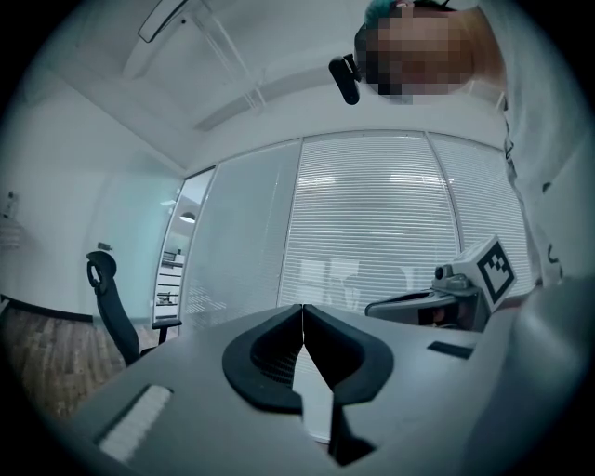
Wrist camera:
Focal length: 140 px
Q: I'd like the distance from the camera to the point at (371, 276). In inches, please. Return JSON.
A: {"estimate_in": 27.9}
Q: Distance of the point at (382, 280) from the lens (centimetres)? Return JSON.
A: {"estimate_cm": 68.3}
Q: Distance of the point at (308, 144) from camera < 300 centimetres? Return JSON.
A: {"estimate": true}
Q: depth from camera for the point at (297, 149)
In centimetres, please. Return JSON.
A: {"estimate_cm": 116.0}
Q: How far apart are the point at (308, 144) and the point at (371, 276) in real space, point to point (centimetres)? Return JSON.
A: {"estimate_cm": 118.5}
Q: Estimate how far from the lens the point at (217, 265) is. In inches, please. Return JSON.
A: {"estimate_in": 43.1}
